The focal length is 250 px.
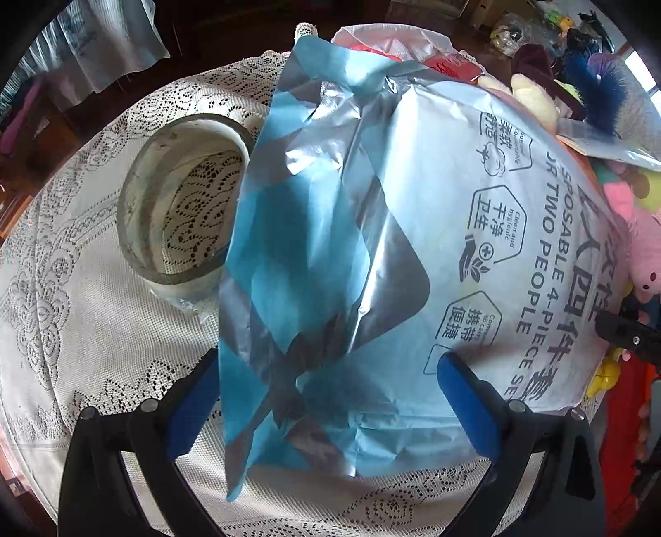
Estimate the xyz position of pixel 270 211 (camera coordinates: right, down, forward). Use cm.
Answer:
(-2.5, -2.8, 10.0)

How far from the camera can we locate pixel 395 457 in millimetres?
125

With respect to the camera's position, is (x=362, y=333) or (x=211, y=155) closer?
(x=362, y=333)

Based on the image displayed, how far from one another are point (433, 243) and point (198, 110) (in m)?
0.182

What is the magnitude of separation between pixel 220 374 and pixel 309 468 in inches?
3.40

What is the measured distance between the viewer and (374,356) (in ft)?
0.369

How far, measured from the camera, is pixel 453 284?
0.335ft

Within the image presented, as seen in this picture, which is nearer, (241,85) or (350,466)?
(350,466)

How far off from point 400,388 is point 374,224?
0.265ft

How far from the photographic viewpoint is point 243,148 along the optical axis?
0.112 meters

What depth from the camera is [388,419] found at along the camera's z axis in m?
0.124

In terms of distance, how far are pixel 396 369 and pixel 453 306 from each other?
4.0 centimetres

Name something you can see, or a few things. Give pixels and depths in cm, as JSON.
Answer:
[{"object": "tape roll", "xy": [182, 207], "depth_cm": 13.8}, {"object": "large silver-and-blue foil package", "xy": [372, 256], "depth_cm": 10.3}]

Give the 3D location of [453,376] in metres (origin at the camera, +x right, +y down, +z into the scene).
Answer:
(0.054, 0.042, 0.097)

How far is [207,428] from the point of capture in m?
0.116

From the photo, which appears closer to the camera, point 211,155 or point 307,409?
point 307,409

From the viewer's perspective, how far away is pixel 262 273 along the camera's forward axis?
100 millimetres

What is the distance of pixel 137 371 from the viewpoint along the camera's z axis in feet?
0.379
